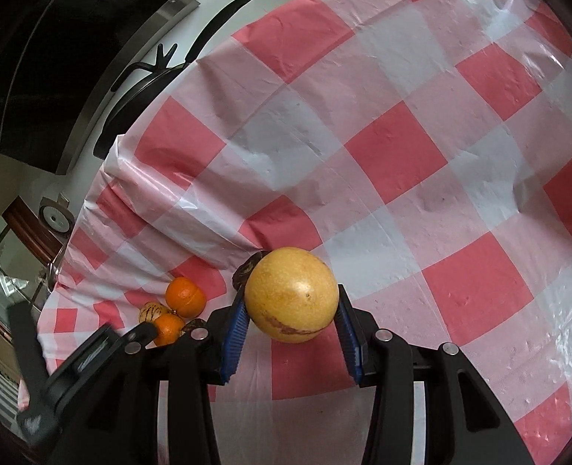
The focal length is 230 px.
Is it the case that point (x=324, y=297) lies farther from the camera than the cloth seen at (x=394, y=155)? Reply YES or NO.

NO.

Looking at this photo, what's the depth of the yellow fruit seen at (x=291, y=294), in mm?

94

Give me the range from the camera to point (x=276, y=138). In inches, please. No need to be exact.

6

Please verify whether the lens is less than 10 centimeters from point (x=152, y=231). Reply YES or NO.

NO.

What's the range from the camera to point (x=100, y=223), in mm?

180

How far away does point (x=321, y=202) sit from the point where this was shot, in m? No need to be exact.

0.17

